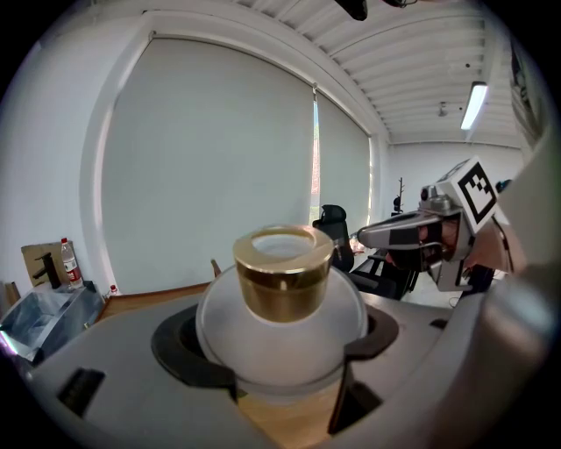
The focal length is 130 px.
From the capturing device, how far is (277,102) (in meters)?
0.994

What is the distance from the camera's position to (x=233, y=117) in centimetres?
81.4

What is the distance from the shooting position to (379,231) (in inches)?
5.37

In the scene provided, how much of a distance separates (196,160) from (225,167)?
0.203 m

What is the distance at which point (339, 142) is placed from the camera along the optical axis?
1613 millimetres

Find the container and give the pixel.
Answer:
[281, 324]

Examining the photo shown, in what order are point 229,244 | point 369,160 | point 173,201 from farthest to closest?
point 369,160 → point 229,244 → point 173,201

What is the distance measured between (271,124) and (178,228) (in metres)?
1.113

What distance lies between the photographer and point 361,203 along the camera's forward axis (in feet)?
7.360

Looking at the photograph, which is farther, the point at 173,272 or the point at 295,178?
the point at 295,178

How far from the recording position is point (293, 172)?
1.225m

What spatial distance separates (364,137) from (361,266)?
2570 millimetres

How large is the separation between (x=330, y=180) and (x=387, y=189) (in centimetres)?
228.0

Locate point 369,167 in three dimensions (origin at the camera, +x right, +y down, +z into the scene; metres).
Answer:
(1.861, -1.202, 2.342)

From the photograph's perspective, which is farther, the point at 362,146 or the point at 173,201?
the point at 362,146

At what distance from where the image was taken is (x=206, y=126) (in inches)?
28.34

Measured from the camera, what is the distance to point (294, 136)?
1166mm

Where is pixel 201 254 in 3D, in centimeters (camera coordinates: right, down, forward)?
(-55.7, 21.4, 83.7)
